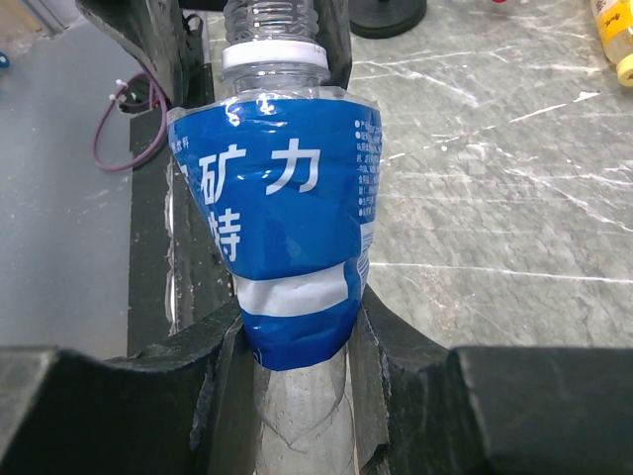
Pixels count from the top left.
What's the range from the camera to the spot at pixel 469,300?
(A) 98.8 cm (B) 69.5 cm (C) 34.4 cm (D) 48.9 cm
C
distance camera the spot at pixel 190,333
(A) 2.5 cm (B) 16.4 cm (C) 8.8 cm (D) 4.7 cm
C
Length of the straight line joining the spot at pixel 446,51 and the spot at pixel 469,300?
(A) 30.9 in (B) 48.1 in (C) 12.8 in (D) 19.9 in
C
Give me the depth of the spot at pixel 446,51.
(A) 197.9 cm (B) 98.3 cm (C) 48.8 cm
C
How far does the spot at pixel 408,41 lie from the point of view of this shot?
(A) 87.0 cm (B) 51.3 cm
B
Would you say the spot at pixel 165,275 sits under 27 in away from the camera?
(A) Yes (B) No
A
